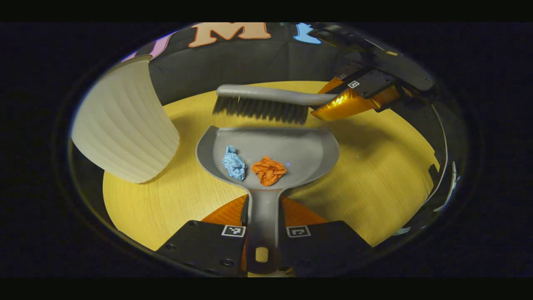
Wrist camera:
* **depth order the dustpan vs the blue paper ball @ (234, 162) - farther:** The dustpan.
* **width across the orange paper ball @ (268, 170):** 1.5 inches.
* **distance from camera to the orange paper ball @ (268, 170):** 7.1 inches.
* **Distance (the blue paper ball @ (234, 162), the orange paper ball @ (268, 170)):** 2.1 inches.
